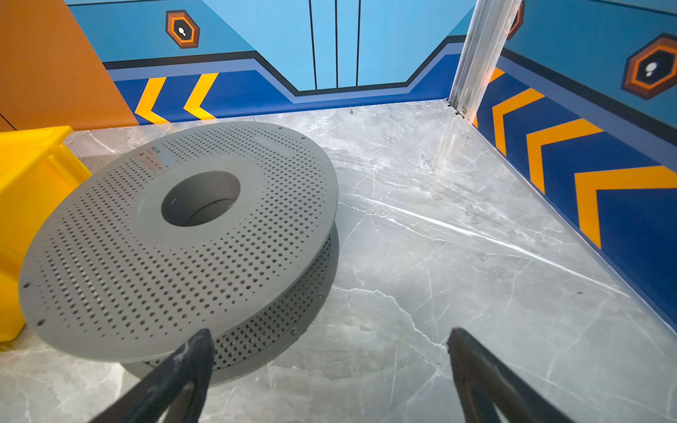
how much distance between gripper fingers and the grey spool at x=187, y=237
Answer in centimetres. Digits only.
10.8

